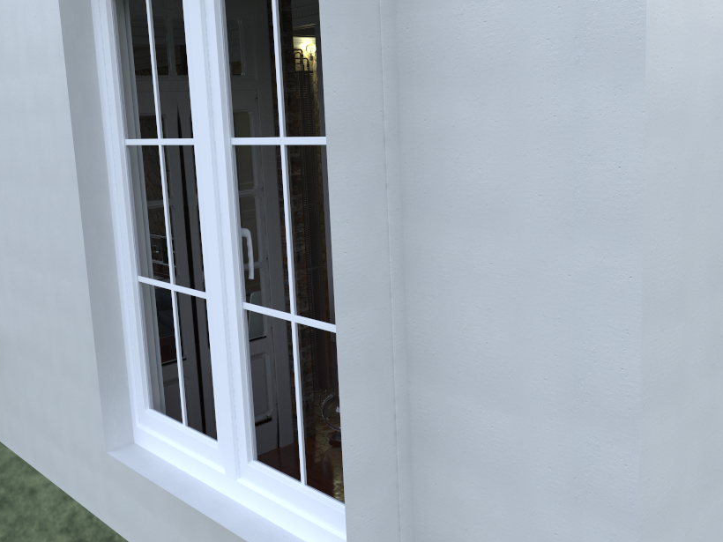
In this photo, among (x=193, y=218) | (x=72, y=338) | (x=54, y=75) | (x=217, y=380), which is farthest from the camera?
(x=193, y=218)

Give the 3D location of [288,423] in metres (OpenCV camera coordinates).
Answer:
(-0.45, 0.95, 4.90)

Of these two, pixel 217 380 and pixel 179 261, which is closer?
pixel 217 380

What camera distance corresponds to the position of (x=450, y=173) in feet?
6.55

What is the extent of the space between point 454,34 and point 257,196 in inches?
109

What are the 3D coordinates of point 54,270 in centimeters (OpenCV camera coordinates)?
(-159, -1, 405)

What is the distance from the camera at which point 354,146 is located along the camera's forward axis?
6.55 ft

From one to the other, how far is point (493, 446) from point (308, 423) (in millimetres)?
3064

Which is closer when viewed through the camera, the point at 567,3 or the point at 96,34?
the point at 567,3

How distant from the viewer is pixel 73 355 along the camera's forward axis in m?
4.04

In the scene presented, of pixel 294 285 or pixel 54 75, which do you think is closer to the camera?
pixel 294 285

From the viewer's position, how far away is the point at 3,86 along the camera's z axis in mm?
4159

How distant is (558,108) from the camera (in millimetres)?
1737

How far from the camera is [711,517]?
2073 mm

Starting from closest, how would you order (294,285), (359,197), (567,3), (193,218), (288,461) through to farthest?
(567,3) → (359,197) → (294,285) → (193,218) → (288,461)

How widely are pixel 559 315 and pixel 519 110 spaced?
1.60 feet

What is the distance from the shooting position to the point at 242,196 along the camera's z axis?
4.49m

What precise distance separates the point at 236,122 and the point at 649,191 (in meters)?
3.13

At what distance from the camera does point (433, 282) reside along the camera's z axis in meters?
2.11

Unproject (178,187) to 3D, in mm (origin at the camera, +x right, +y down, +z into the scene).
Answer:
(-983, -451, 4182)

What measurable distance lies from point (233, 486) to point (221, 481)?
74 mm

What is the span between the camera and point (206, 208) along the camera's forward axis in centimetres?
262

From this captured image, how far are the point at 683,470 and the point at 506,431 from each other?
0.43 metres
